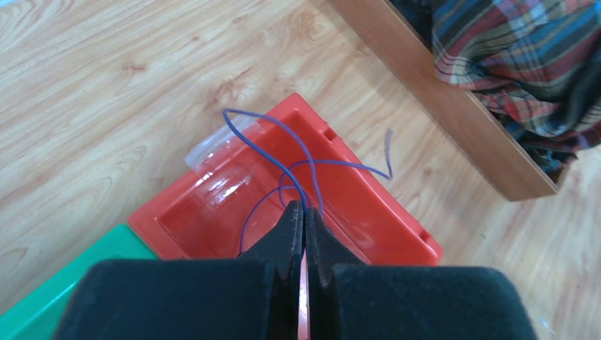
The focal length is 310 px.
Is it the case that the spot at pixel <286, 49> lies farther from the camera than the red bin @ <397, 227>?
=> Yes
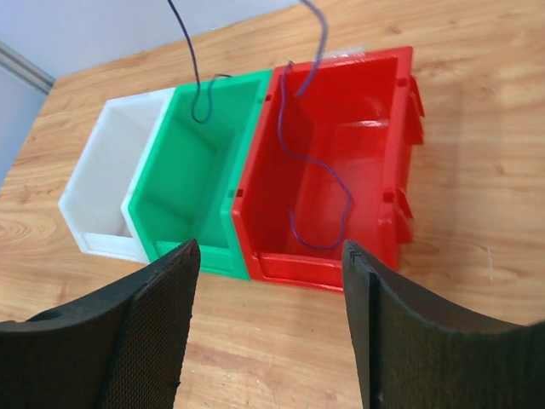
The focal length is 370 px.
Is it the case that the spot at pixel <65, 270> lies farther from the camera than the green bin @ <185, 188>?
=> Yes
